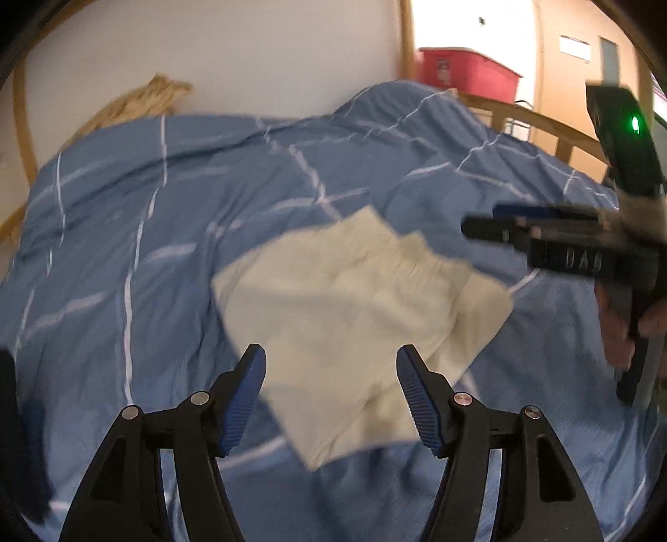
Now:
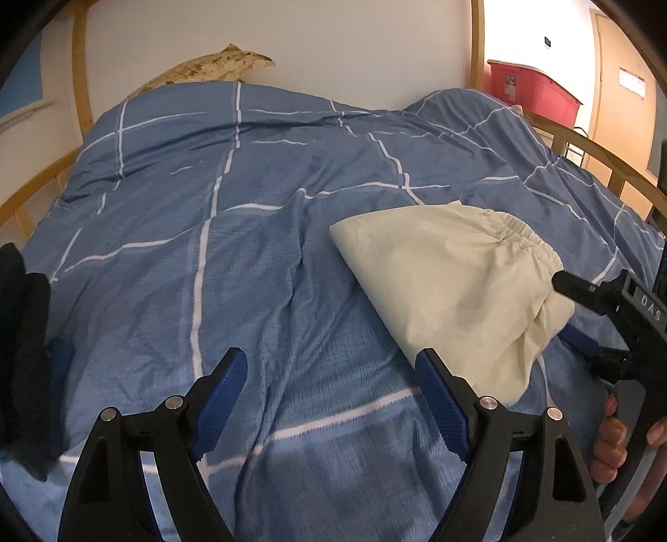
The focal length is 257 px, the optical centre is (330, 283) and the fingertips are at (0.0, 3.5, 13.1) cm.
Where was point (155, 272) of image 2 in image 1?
[92, 331]
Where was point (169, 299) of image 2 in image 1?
[105, 357]
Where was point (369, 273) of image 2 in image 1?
[272, 305]
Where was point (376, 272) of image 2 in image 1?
[279, 303]
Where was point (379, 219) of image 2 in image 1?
[274, 250]
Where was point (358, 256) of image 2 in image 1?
[260, 289]
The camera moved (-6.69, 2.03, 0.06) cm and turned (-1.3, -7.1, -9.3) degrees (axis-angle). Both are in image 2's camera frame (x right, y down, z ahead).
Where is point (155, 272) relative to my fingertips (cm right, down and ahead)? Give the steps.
Same point in image 1: (92, 331)
Lens distortion: too large to triangulate
Depth ≈ 23.9 cm
Right of the camera ≈ -19.6 cm
Down from the camera ≈ -1.3 cm
From the fingertips = (right, down, depth) − fingertips = (-19.6, -1.3, 23.9) − (0.0, 3.5, 13.1) = (-19.6, -4.8, 10.8) cm
Is that point where the fingertips would close? no
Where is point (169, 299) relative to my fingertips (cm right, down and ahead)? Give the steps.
Same point in image 1: (105, 357)
Lens distortion: too large to triangulate
Depth ≈ 21.6 cm
Right of the camera ≈ -15.8 cm
Down from the camera ≈ 1.5 cm
From the fingertips = (right, down, depth) − fingertips = (-15.8, 1.5, 21.6) − (0.0, 3.5, 13.1) = (-15.8, -2.0, 8.5) cm
Is that point where the fingertips would close? no
